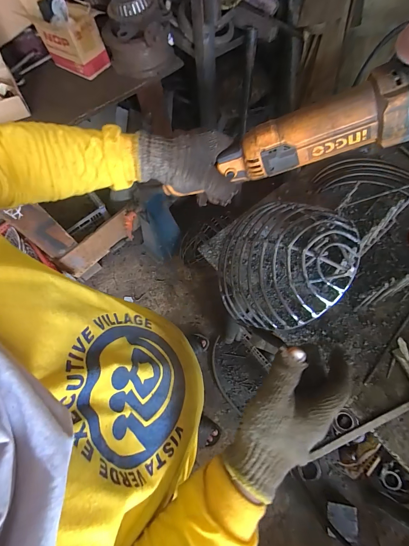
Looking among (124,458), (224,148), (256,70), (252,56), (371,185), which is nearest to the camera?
(124,458)

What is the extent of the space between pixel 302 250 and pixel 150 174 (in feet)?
0.75

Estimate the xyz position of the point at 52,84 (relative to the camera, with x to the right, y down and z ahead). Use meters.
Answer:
(-0.589, -0.731, 1.059)

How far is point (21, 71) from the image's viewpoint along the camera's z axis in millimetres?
1024

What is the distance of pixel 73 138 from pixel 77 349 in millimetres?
265

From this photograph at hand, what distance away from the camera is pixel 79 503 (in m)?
0.17

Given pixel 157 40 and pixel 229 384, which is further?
pixel 229 384

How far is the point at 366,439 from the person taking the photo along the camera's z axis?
0.94 meters

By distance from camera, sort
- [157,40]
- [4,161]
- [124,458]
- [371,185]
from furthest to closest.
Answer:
[157,40] > [371,185] > [4,161] > [124,458]

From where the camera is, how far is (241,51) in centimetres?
108.0

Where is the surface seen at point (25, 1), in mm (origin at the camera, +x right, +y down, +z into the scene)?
(-582, -880, 883)

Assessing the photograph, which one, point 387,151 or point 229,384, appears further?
point 229,384

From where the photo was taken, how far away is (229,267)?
48.3 centimetres

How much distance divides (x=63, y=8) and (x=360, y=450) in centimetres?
177.1

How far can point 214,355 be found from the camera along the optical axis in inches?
50.27

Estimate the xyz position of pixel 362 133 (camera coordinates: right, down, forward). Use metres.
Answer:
(0.177, -0.156, 0.305)

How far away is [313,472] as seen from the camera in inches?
40.79

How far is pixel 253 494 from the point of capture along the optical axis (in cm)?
24.1

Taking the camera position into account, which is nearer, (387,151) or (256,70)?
(387,151)

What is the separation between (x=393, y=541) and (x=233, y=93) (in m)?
1.86

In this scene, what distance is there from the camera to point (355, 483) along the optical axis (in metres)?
1.01

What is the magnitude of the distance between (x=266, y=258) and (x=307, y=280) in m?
0.14

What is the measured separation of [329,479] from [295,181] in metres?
1.14
